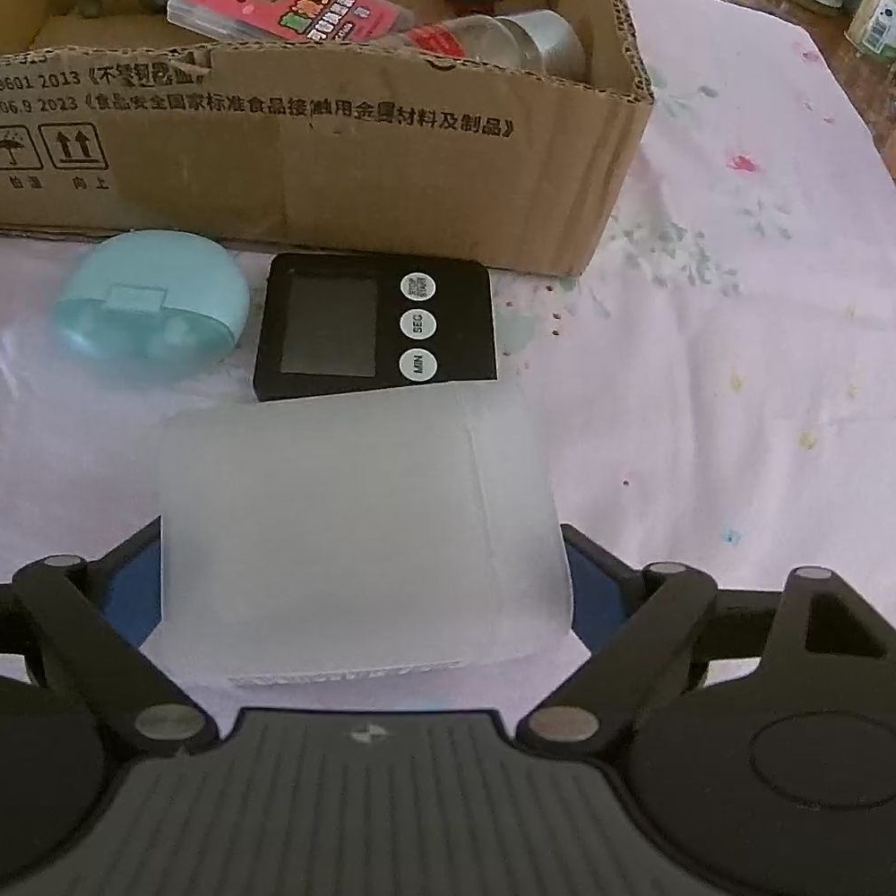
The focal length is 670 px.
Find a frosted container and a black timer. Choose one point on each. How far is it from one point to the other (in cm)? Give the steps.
Frosted container: pixel (378, 529), depth ≈ 12.1 cm
Black timer: pixel (348, 320), depth ≈ 19.6 cm
Gap in the image plane ≈ 4.6 cm
Depth gap = 19.6 - 12.1 = 7.5 cm
Distance = sqrt(gap in the image plane^2 + depth gap^2) = sqrt(4.6^2 + 7.5^2) = 8.8 cm
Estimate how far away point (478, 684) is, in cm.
15.2
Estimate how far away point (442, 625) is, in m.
0.114
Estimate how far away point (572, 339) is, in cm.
20.6
